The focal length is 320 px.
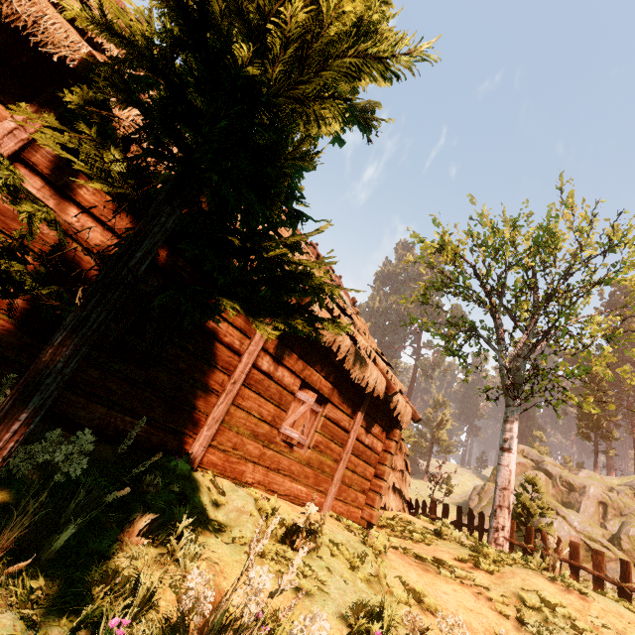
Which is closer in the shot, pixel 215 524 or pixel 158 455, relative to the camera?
pixel 158 455

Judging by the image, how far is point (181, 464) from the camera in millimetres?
4207

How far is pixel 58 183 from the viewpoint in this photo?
3.62 m

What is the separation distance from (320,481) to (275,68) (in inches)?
304

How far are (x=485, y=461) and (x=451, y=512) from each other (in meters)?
46.8

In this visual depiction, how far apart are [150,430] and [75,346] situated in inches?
123

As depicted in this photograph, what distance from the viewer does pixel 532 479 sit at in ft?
44.5

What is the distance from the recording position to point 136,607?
2.10 metres

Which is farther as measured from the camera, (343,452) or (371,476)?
(371,476)

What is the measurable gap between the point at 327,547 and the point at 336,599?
116cm

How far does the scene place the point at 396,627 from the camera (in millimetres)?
3750

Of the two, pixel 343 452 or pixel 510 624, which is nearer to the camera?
pixel 510 624

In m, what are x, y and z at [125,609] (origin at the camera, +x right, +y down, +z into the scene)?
(-1.39, 2.11, 2.29)

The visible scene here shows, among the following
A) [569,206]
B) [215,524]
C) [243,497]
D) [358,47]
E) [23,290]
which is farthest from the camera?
[569,206]

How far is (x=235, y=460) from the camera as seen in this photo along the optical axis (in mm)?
5559

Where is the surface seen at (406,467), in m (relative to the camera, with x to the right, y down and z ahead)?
(3.45, 5.84, 12.34)

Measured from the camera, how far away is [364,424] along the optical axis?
8.61 m

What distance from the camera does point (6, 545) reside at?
2055 mm

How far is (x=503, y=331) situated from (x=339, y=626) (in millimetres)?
12982

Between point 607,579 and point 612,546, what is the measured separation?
2081 centimetres

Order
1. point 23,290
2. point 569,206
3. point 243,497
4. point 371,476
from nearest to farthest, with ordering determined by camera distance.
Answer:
1. point 23,290
2. point 243,497
3. point 371,476
4. point 569,206

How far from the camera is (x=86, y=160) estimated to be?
2359 millimetres

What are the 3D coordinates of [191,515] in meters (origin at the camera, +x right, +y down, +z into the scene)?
(-1.54, 2.43, 3.89)
